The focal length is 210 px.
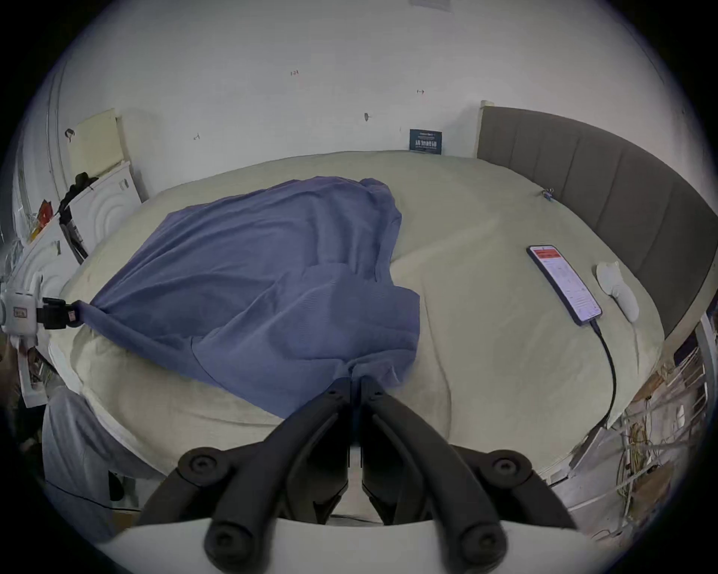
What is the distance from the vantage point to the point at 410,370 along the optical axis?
0.555ft

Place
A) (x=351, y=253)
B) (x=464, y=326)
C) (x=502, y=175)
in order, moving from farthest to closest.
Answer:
(x=502, y=175)
(x=351, y=253)
(x=464, y=326)

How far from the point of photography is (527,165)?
50.7 centimetres

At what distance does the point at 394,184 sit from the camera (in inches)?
18.29

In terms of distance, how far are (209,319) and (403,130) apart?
1143mm

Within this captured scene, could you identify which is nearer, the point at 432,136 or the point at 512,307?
the point at 512,307

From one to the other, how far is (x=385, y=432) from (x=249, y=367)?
123mm

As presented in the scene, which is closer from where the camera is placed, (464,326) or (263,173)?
(464,326)

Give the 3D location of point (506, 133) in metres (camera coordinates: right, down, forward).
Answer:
(0.600, -0.629, 0.570)

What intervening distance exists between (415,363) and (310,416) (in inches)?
4.88

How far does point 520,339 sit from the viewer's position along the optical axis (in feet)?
0.59

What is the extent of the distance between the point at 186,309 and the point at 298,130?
41.94 inches

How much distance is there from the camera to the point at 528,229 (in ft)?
1.03

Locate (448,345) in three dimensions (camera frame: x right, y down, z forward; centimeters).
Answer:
(8.4, 5.5, 18.4)

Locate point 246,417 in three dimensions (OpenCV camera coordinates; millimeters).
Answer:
(-93, 109, 139)

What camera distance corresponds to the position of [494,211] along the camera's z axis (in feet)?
1.17

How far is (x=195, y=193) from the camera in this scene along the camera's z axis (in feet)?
2.09

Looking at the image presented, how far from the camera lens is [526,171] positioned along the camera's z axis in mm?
519

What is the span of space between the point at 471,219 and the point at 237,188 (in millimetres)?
654

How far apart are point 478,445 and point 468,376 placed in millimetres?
62

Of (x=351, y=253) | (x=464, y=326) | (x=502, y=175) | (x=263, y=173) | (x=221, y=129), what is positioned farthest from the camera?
(x=221, y=129)

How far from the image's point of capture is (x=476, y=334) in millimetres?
190

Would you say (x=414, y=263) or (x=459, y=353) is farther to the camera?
(x=414, y=263)
